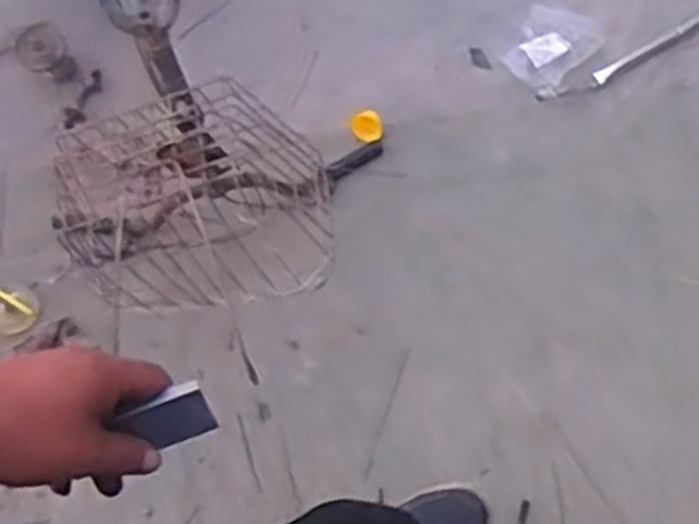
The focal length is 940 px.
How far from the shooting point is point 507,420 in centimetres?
138.6

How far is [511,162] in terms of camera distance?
1.575 meters

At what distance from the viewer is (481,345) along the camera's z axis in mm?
1438

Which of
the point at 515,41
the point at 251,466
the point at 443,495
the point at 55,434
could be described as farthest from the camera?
the point at 515,41

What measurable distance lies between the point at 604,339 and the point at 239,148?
0.615 meters

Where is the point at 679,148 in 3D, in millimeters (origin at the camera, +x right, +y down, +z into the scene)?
(556, -192, 1543)

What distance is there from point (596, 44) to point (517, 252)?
0.441m

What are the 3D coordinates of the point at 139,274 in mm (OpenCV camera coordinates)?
(-284, 17, 1321)

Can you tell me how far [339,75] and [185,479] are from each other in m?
0.774

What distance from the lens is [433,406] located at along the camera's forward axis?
1.409 metres

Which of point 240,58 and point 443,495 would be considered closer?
point 443,495

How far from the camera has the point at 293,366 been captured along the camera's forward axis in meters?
1.441

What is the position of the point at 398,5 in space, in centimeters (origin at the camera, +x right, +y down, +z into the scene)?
(9.2, -47.8, 175.4)

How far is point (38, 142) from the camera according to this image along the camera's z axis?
1.685 meters

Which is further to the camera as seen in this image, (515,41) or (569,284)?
(515,41)

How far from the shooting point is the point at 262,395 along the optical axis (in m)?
1.421

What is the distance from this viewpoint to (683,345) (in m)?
1.388

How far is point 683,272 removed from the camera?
1.442 meters

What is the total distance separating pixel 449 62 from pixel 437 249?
39.4cm

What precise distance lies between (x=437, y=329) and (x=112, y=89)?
76.4 centimetres

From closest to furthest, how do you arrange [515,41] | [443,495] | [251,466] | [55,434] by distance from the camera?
[55,434]
[443,495]
[251,466]
[515,41]

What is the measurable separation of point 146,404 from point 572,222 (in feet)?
3.481

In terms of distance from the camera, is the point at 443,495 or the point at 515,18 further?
the point at 515,18
